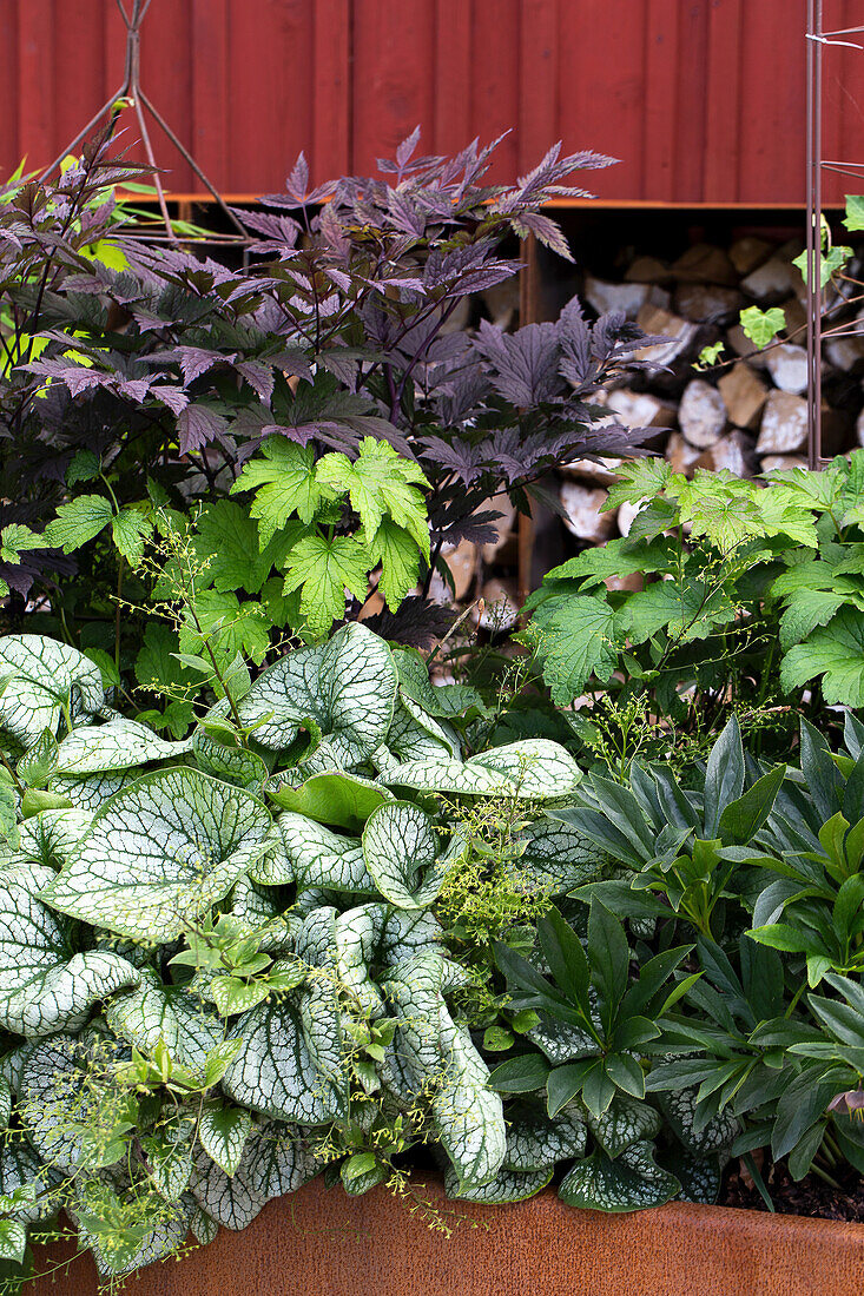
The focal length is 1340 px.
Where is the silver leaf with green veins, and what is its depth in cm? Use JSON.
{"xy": [448, 1070], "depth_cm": 80.4}
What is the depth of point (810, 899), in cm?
85.6
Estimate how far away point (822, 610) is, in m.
0.954
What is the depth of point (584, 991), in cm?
85.0
